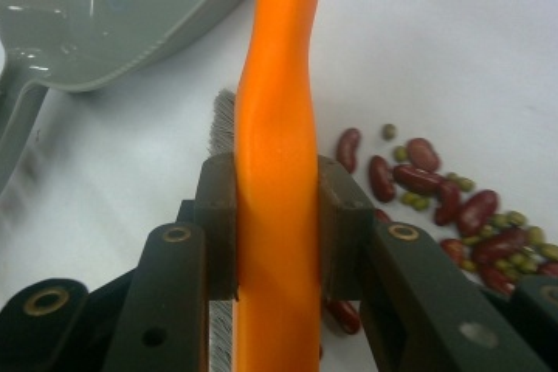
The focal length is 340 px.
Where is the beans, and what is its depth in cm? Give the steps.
Pixel: (450, 203)
Edges: (445, 224), (451, 183)
Size in the image = sqrt((451 - 445)**2 + (224 - 183)**2) = 41 px
Real size ~ 1.4 cm
Distance from the camera = focal length * real size / size in the image = 340 * 1.4 / 41 = 11.6 cm
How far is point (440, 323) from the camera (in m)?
0.049
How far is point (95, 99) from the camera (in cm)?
19.6
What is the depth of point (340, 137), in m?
0.128
